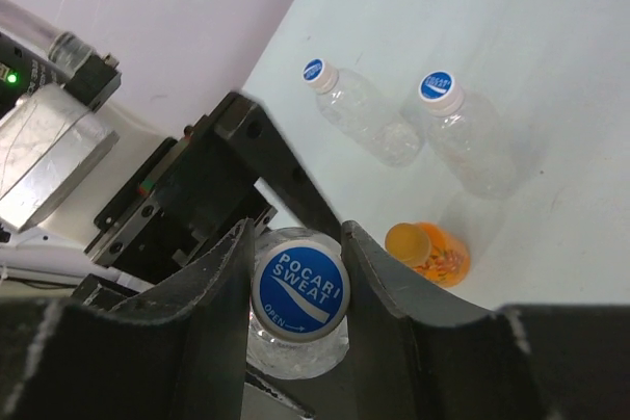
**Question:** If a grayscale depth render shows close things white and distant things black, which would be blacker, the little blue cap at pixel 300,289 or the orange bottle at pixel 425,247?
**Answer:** The orange bottle

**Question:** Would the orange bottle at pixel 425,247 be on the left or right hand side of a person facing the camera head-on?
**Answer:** Left

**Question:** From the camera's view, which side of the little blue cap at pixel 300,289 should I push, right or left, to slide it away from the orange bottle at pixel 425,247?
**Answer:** Right

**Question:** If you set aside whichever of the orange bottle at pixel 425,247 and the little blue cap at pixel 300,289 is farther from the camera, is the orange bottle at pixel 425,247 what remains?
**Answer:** No

